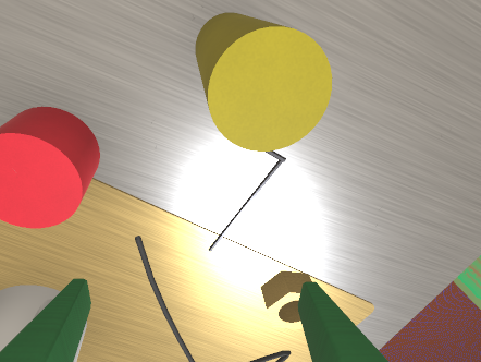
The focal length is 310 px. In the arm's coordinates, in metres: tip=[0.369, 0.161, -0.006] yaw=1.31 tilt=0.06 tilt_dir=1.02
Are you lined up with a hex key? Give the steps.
Hex key: at (250, 197)
Going straight down, the gripper lands at: (190, 185)
Gap right in the picture ≈ 0.039 m
Gap up in the picture ≈ -0.007 m
Picture right, in the arm's axes = (cos(yaw), sin(yaw)) = (cos(1.31), sin(1.31)) = (0.258, 0.966)
Picture up, in the arm's axes = (-sin(yaw), cos(yaw)) = (-0.966, 0.258)
Move = gap right * picture right + gap up * picture up = 0.039 * (0.258, 0.966) + (-0.007) * (-0.966, 0.258) = (0.017, 0.036) m
Target = tip + move = (0.369, 0.161) + (0.017, 0.036) = (0.386, 0.197) m
Distance to move = sqrt(0.017^2 + 0.036^2) = 0.040 m
Lined up (within 0.02 m)? 0.040 >= 0.02, so no
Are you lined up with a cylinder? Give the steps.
Cylinder: at (34, 168)
Going straight down, the gripper lands at: (190, 185)
Gap right in the picture ≈ -0.073 m
Gap up in the picture ≈ 0.034 m
Picture right, in the arm's axes = (cos(yaw), sin(yaw)) = (cos(1.31), sin(1.31)) = (0.258, 0.966)
Picture up, in the arm's axes = (-sin(yaw), cos(yaw)) = (-0.966, 0.258)
Move = gap right * picture right + gap up * picture up = -0.073 * (0.258, 0.966) + 0.034 * (-0.966, 0.258) = (-0.052, -0.062) m
Target = tip + move = (0.369, 0.161) + (-0.052, -0.062) = (0.317, 0.099) m
Distance to move = sqrt((-0.052)^2 + (-0.062)^2) = 0.081 m
Lined up (within 0.02 m)? 0.081 >= 0.02, so no
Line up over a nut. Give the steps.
Nut: at (283, 293)
Going straight down, the gripper lands at: (190, 185)
Gap right in the picture ≈ 0.068 m
Gap up in the picture ≈ -0.079 m
Picture right, in the arm's axes = (cos(yaw), sin(yaw)) = (cos(1.31), sin(1.31)) = (0.258, 0.966)
Picture up, in the arm's axes = (-sin(yaw), cos(yaw)) = (-0.966, 0.258)
Move = gap right * picture right + gap up * picture up = 0.068 * (0.258, 0.966) + (-0.079) * (-0.966, 0.258) = (0.094, 0.045) m
Target = tip + move = (0.369, 0.161) + (0.094, 0.045) = (0.463, 0.206) m
Distance to move = sqrt(0.094^2 + 0.045^2) = 0.104 m
Lined up before moving (within 0.02 m)? 0.104 >= 0.02, so no
